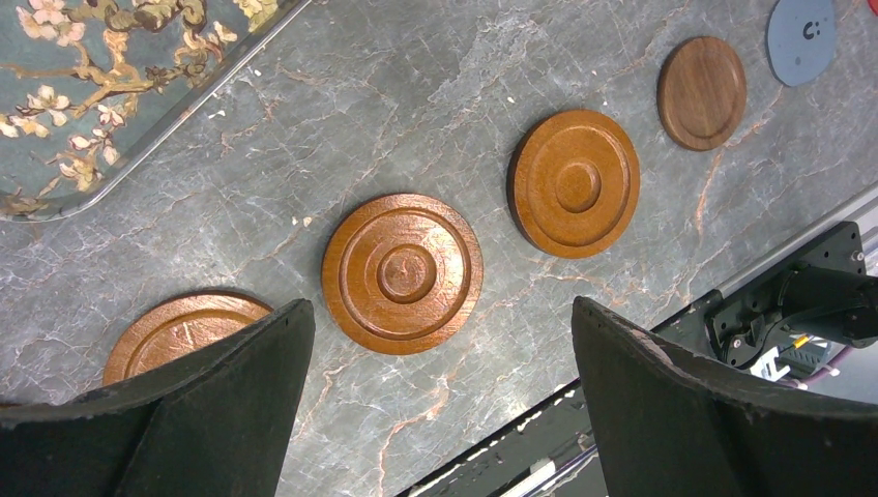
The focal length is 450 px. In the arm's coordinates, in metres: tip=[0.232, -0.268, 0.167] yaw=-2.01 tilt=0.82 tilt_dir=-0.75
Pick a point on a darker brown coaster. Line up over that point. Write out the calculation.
Darker brown coaster: at (404, 254)
Spot straight below the gripper: (371, 255)
Error right in the image ≈ 0.021 m
Error up in the image ≈ -0.001 m
Image right, in the arm's axes = (cos(yaw), sin(yaw)) = (cos(-2.01), sin(-2.01)) = (-0.425, -0.905)
Image up, in the arm's axes = (-sin(yaw), cos(yaw)) = (0.905, -0.425)
Move = error right * image right + error up * image up = 0.021 * (-0.425, -0.905) + (-0.001) * (0.905, -0.425) = (-0.010, -0.019) m
New position = tip + move = (0.232, -0.268) + (-0.010, -0.019) = (0.222, -0.287) m
Distance to move = sqrt((-0.010)^2 + (-0.019)^2) = 0.021 m
Lined up already (within 0.02 m)? 0.021 >= 0.02, so no
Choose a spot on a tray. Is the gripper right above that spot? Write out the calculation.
Tray: at (114, 64)
Spot straight below the gripper: (371, 255)
Error right in the image ≈ -0.135 m
Error up in the image ≈ 0.108 m
Image right, in the arm's axes = (cos(yaw), sin(yaw)) = (cos(-2.01), sin(-2.01)) = (-0.425, -0.905)
Image up, in the arm's axes = (-sin(yaw), cos(yaw)) = (0.905, -0.425)
Move = error right * image right + error up * image up = -0.135 * (-0.425, -0.905) + 0.108 * (0.905, -0.425) = (0.155, 0.076) m
New position = tip + move = (0.232, -0.268) + (0.155, 0.076) = (0.387, -0.192) m
Distance to move = sqrt(0.155^2 + 0.076^2) = 0.173 m
Lined up (within 0.02 m)? 0.173 >= 0.02, so no
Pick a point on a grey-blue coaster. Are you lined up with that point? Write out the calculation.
Grey-blue coaster: at (796, 28)
Spot straight below the gripper: (371, 255)
Error right in the image ≈ 0.375 m
Error up in the image ≈ 0.182 m
Image right, in the arm's axes = (cos(yaw), sin(yaw)) = (cos(-2.01), sin(-2.01)) = (-0.425, -0.905)
Image up, in the arm's axes = (-sin(yaw), cos(yaw)) = (0.905, -0.425)
Move = error right * image right + error up * image up = 0.375 * (-0.425, -0.905) + 0.182 * (0.905, -0.425) = (0.005, -0.417) m
New position = tip + move = (0.232, -0.268) + (0.005, -0.417) = (0.237, -0.685) m
Distance to move = sqrt(0.005^2 + (-0.417)^2) = 0.417 m
Lined up (within 0.02 m)? 0.417 >= 0.02, so no
